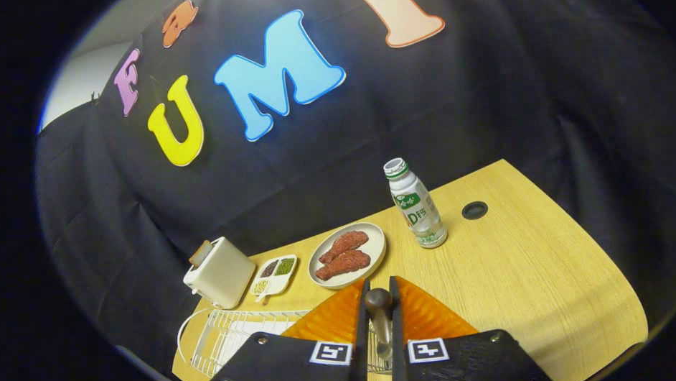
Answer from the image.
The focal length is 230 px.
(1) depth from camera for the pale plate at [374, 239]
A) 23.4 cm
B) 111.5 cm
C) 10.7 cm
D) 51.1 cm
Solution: D
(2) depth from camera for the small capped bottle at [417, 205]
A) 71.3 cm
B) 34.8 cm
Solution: B
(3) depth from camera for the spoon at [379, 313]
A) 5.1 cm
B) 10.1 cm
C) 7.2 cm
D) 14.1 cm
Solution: B
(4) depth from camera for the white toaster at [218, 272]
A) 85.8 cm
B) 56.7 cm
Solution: B
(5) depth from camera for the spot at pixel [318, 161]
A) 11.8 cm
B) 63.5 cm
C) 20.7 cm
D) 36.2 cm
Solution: B
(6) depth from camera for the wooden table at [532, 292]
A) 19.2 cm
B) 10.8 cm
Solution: A
